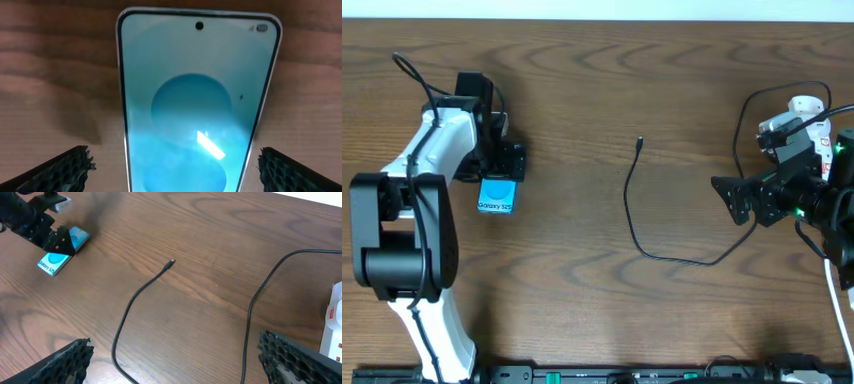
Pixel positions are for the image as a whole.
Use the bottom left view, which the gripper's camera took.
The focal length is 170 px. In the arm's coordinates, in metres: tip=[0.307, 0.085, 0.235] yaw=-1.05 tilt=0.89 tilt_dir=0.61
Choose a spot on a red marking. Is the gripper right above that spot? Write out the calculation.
Red marking: pixel (332, 313)
Where the gripper would land: (185, 365)
Offset right in the picture ≈ 0.238 m
Offset up in the picture ≈ 0.072 m
Picture right, in the arm's axes = (cos(yaw), sin(yaw)) = (cos(-1.05), sin(-1.05)) = (0.498, -0.867)
Picture up, in the arm's axes = (-sin(yaw), cos(yaw)) = (0.867, 0.498)
Move = offset right * picture right + offset up * picture up = 0.238 * (0.498, -0.867) + 0.072 * (0.867, 0.498) = (0.181, -0.170) m
Target = tip + move = (0.307, 0.085) + (0.181, -0.170) = (0.488, -0.085) m
Length of the move = sqrt(0.181^2 + (-0.170)^2) = 0.248 m
Lined up (within 0.02 m)? 0.248 >= 0.02, so no
